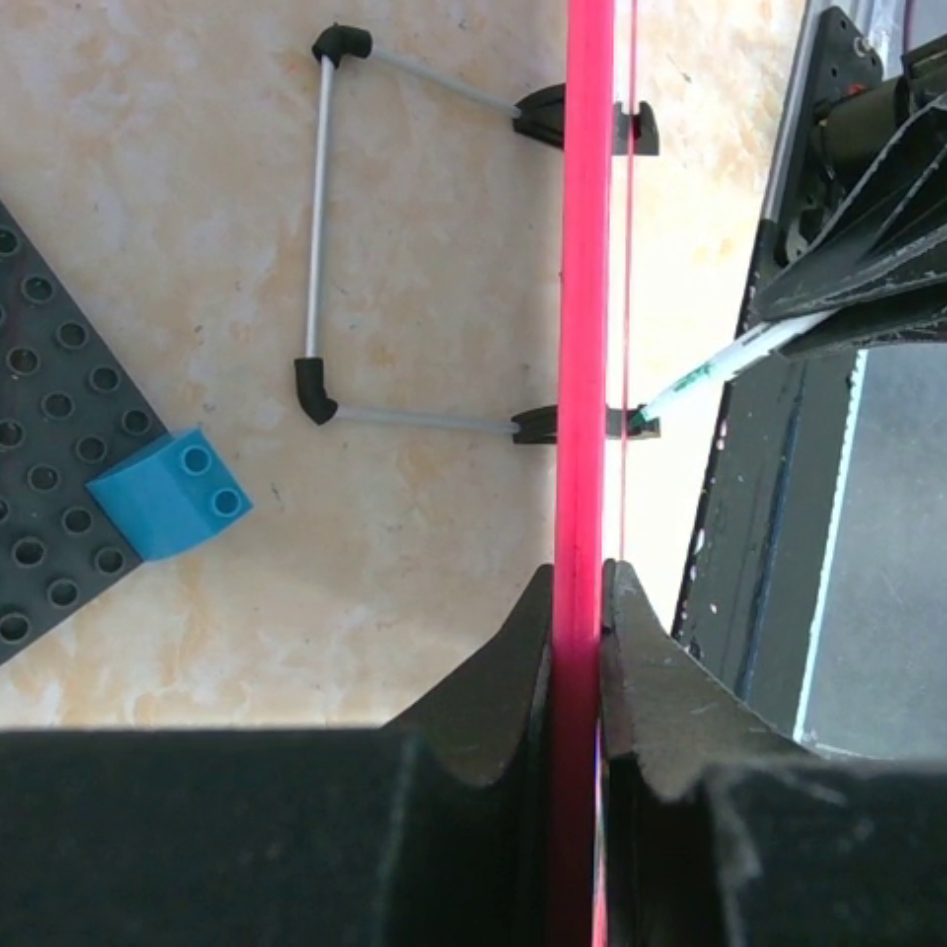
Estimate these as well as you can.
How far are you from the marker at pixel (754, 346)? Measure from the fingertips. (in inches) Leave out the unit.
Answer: 5.8
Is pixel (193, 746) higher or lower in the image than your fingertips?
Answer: lower
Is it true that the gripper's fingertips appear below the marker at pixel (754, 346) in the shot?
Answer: yes
